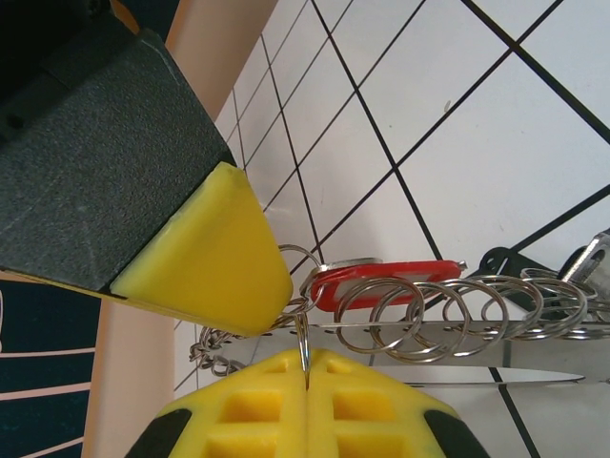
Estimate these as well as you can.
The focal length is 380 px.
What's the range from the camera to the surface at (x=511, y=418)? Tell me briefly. In camera coordinates, the surface at (x=511, y=418) has a depth of 175 mm.
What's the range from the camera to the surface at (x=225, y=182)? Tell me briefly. In camera coordinates, the surface at (x=225, y=182) has a depth of 75 mm.
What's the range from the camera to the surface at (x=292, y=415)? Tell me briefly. In camera coordinates, the surface at (x=292, y=415) has a depth of 63 mm.
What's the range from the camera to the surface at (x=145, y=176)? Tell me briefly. In camera coordinates, the surface at (x=145, y=176) has a depth of 71 mm.
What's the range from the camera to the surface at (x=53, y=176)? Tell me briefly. In camera coordinates, the surface at (x=53, y=176) has a depth of 68 mm.
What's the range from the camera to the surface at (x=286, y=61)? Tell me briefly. In camera coordinates, the surface at (x=286, y=61) has a depth of 467 mm.
